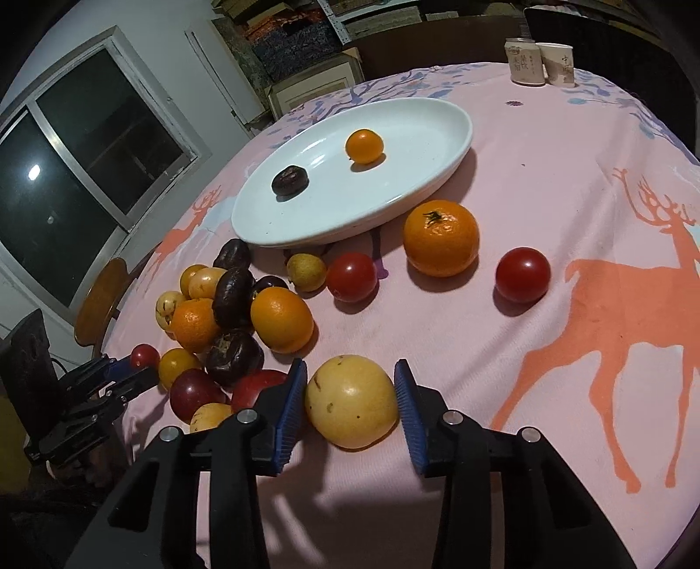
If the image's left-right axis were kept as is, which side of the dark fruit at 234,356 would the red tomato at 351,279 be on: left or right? right
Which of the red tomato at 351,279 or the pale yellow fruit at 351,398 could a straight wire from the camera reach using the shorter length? the pale yellow fruit
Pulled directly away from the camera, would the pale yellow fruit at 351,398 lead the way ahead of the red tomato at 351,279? no
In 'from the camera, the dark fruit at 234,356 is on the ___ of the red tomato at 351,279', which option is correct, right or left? left
